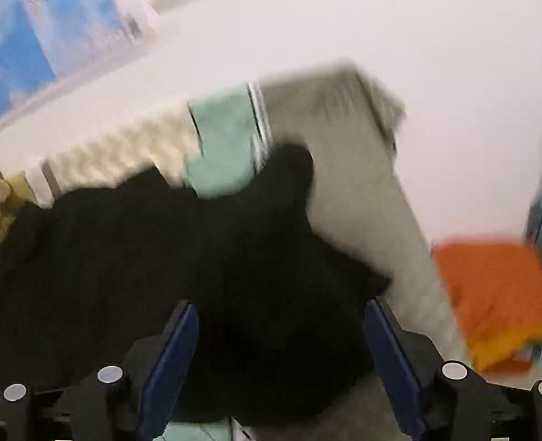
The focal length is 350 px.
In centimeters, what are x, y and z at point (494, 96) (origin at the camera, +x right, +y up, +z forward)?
(33.9, 18.9, 42.4)

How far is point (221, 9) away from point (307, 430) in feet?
1.406

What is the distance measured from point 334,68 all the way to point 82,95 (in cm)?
35.0

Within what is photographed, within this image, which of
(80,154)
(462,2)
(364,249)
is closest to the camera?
(364,249)

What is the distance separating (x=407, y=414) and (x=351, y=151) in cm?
28.0

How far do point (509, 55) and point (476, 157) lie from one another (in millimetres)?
179

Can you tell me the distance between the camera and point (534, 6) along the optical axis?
338 millimetres

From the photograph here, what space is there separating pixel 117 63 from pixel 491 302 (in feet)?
2.353

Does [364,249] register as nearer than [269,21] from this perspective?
Yes

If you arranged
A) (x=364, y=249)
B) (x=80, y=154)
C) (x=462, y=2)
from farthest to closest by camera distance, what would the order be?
(x=80, y=154) > (x=462, y=2) > (x=364, y=249)

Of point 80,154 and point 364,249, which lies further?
point 80,154

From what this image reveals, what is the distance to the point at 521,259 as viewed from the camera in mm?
560

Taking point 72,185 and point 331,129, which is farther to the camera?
point 72,185

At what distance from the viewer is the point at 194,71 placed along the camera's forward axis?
41.2 centimetres

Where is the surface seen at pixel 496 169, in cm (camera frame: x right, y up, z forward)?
(38.8, 8.9, 50.2)

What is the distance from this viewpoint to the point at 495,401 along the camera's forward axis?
65 mm

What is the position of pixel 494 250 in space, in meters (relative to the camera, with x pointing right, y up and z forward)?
(0.446, -0.060, 0.589)

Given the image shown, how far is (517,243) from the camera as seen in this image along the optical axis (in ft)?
1.930

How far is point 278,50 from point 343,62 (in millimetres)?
88

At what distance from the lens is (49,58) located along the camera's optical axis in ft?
1.224

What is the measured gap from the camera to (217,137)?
0.450 m

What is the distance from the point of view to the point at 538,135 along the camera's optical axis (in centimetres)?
44.8

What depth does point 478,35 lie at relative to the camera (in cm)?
38.1
